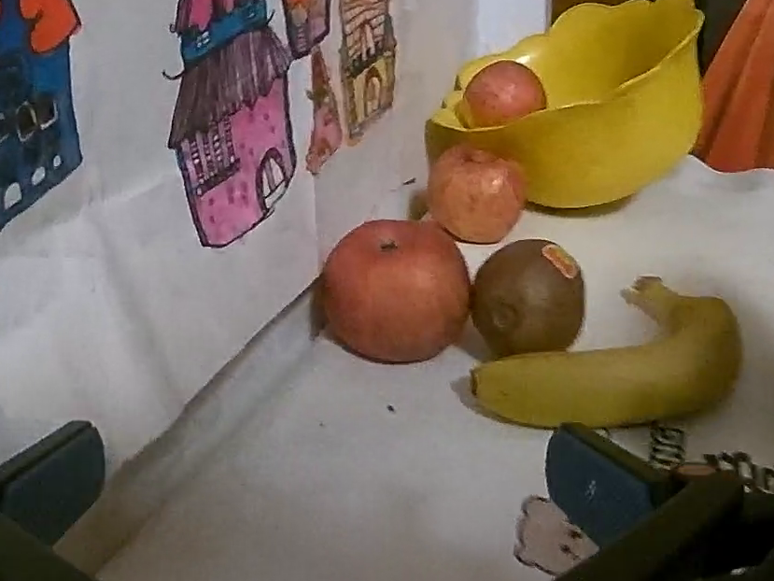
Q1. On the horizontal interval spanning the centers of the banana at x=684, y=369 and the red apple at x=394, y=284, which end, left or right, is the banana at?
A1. Right.

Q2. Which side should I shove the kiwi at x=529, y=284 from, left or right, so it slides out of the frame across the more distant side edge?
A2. Right.

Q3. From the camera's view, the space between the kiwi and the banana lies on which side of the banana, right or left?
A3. Left.

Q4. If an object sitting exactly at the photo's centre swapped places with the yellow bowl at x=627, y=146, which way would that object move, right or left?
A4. Right.

